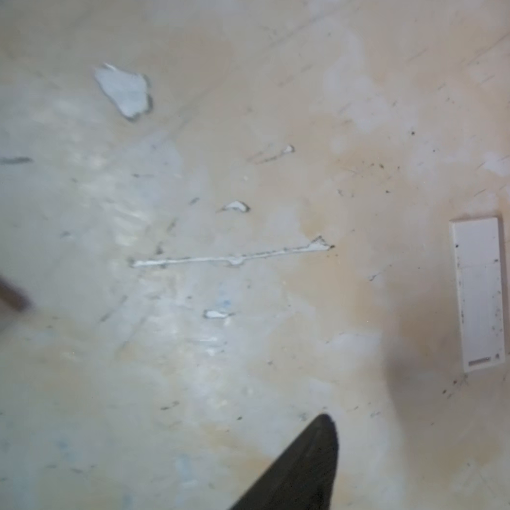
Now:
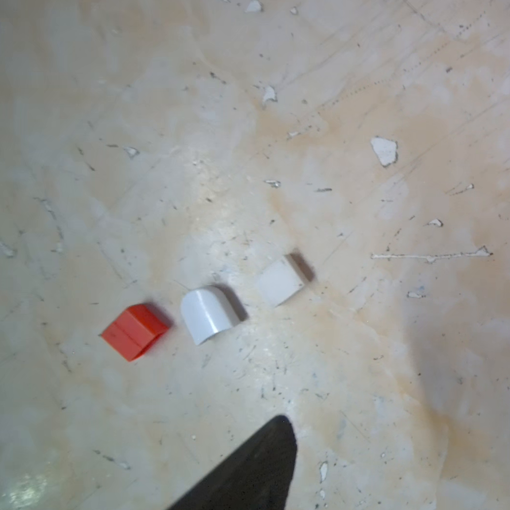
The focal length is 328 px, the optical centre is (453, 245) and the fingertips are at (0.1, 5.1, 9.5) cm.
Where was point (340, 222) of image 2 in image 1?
[59, 213]
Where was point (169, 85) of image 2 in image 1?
out of view
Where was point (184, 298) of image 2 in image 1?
out of view
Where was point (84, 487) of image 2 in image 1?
out of view
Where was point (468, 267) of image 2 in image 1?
[298, 267]
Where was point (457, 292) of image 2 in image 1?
[284, 304]
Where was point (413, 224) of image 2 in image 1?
[198, 211]
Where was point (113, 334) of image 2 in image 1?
out of view
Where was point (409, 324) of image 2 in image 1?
[213, 355]
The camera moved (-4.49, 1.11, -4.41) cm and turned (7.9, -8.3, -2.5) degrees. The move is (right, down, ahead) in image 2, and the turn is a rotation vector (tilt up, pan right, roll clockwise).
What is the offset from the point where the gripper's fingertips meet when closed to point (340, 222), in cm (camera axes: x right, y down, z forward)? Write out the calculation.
Same point in image 1: (59, 213)
Lens distortion: small
Corrected for the turn = (59, 213) rotated by (-7.9, 8.3, 2.5) degrees = (161, 246)
Parallax in x = 161 - 340 = -179 px
Pixels from centre = 161 - 453 = -292 px
Depth = (focal length * move right - pixels from centre * move ahead) / parallax = (328 * (-4.49) - (-292) * (-4.41)) / (-179) = (-1472.72 - 1287.72) / (-179) = -2760.44 / (-179) = 15.4 cm
Right of the camera = (x - centre x) * depth / focal length = (340 - 453) * 15.4 / 328 = -5.3 cm
Down from the camera = (y - centre y) * depth / focal length = (222 - 245) * 15.4 / 328 = -1.1 cm
From the fingertips = (right, down, depth) - fingertips = (-5.3, -1.1, 15.4) - (0.1, 5.1, 9.5) = (-5.4, -6.2, 5.9) cm
Between the fingers? no
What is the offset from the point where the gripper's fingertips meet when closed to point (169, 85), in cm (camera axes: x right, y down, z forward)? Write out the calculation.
Same point in image 1: out of view, so can't triangulate
Depth by eye: about 14.2 cm
Right of the camera: about -12.3 cm
Down from the camera: about -6.5 cm
From the fingertips = (right, down, depth) - fingertips = (-12.3, -6.5, 14.2) - (0.1, 5.1, 9.5) = (-12.4, -11.6, 4.7) cm
Between the fingers? no
